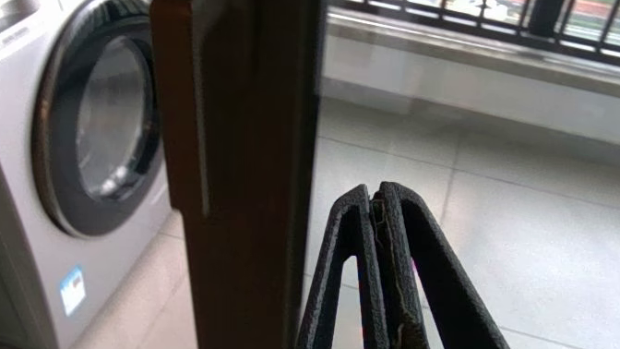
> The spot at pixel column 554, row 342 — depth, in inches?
54.9
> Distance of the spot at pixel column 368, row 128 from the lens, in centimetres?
201.6
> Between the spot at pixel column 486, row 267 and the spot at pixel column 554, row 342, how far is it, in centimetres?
26.3
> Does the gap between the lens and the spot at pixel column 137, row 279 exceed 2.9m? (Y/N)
N.
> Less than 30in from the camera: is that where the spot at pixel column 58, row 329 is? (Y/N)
N.
